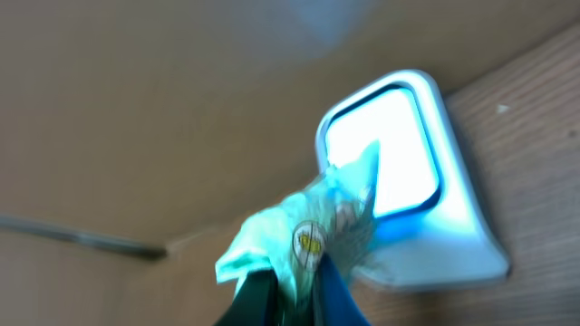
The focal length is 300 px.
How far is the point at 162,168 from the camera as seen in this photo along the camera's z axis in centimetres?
37.3

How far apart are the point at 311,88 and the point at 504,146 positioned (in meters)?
0.153

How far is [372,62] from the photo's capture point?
0.236 m

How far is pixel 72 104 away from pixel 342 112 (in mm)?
255

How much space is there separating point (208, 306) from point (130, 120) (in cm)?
27.4

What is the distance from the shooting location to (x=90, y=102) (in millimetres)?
276

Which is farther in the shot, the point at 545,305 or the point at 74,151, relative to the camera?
the point at 74,151

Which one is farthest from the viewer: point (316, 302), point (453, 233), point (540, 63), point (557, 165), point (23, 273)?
point (23, 273)

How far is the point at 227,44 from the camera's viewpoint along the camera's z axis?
22.5 centimetres

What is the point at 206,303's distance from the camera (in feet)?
1.371

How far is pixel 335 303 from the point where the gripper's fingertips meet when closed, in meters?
0.035

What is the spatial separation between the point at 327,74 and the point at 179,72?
124 millimetres

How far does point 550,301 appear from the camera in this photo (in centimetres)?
15.9

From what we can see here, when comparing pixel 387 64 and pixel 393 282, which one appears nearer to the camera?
pixel 393 282

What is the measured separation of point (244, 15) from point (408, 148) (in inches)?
5.64

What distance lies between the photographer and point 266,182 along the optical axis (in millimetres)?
394

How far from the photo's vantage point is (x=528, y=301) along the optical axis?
0.542 feet

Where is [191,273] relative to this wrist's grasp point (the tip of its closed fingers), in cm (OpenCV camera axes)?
(-16.5, 15.0, 39.6)

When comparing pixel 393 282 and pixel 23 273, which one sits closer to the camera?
pixel 393 282

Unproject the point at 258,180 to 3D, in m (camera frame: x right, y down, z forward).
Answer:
(-0.043, 0.023, 0.393)

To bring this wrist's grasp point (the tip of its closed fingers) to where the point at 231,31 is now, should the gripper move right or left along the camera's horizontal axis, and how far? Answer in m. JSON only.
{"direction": "left", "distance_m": 0.043}

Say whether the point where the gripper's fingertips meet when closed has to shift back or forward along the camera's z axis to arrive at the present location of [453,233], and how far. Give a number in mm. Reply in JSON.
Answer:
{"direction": "forward", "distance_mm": 58}

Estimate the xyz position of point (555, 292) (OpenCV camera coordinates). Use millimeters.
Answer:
(144, 70, 159)

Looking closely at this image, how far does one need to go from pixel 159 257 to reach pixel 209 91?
50.8 cm

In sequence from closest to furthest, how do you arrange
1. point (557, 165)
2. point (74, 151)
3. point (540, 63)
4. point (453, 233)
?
point (453, 233) < point (557, 165) < point (540, 63) < point (74, 151)

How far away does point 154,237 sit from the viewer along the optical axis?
591 mm

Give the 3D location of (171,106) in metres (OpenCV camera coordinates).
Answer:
(-0.114, -0.055, 0.280)
